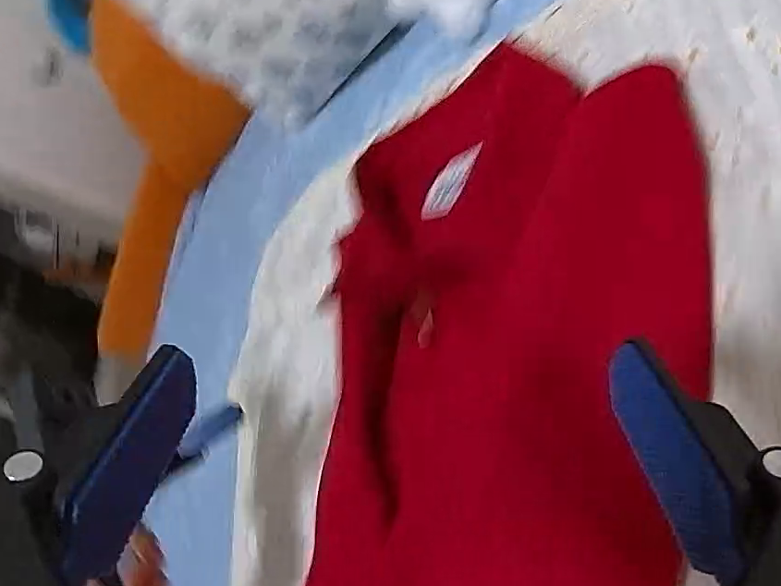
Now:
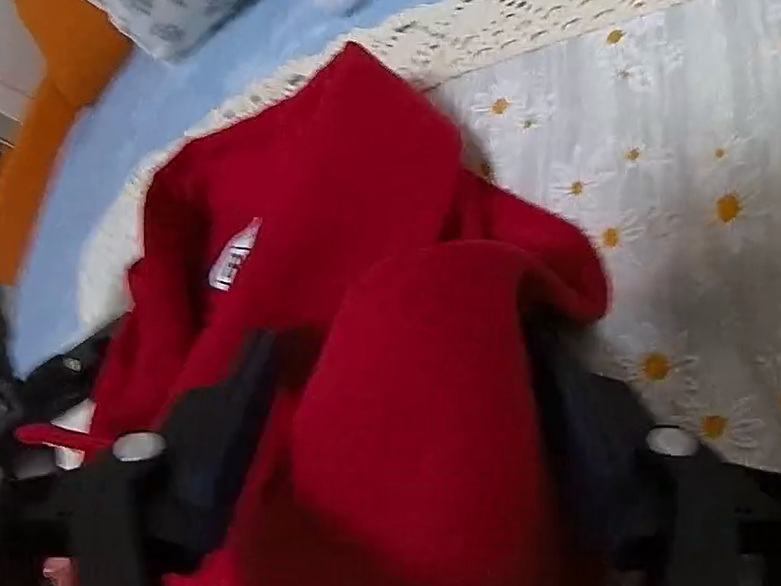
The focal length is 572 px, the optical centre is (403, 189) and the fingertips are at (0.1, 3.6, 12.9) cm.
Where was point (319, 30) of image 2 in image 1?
[452, 57]
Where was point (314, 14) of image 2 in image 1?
[446, 47]
